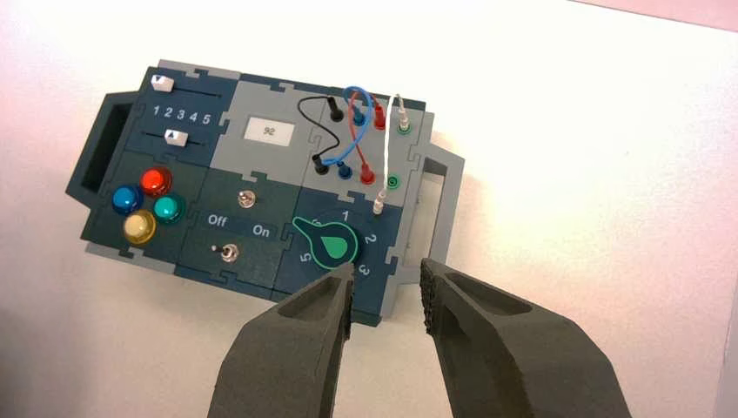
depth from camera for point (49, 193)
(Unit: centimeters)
46.2 centimeters
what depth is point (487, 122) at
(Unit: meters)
0.445 meters
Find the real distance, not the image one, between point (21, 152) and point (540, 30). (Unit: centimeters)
67.9 centimeters
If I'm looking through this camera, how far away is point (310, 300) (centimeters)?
9.7 centimeters
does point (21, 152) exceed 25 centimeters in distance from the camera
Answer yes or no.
Yes
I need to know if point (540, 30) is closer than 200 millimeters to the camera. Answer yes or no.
No
